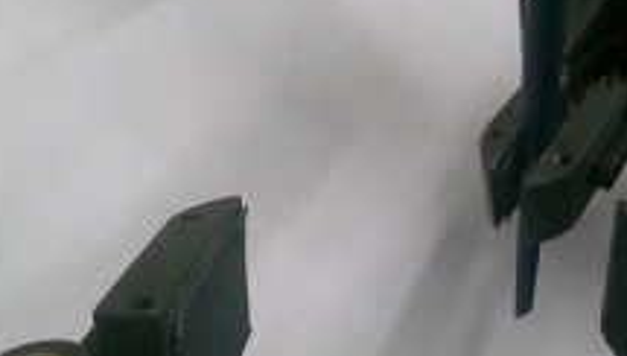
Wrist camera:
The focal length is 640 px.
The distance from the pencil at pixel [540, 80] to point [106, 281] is 13.4 cm.
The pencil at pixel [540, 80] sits 14.3 cm from the camera.
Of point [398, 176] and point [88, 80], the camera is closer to point [88, 80].
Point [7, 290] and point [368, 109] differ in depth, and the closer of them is point [7, 290].
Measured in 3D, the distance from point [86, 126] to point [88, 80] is 2.1 cm.
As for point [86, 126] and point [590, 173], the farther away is point [86, 126].
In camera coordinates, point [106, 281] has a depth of 19.1 cm.
